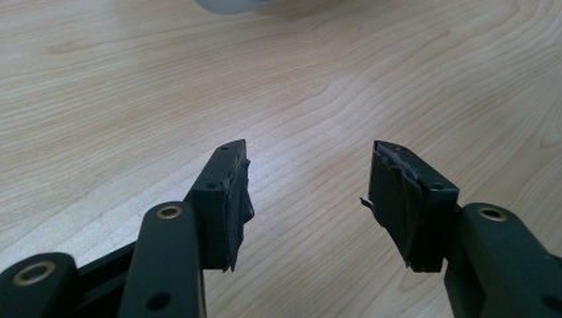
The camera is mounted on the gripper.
- How far apart, point to point, are the spot at pixel (119, 288) and the spot at pixel (49, 216)? Use inches. Round it.
- 4 in
- Estimate how far the spot at pixel (424, 15) lies from the spot at pixel (159, 51) in the physical scene. Use inches. Round it.
- 10 in
- depth of the spot at pixel (389, 207)
Use inches. Round it.
- 4 in
- Is the spot at pixel (119, 288) nearer than 5 in to the camera or not? (Y/N)
- Y
- If I'm looking through this camera, how far away is the spot at pixel (284, 225)? Use inches. Round it.
- 6 in
- Which sits in front relative to the camera, the spot at pixel (346, 146) or the spot at pixel (49, 216)?
- the spot at pixel (49, 216)
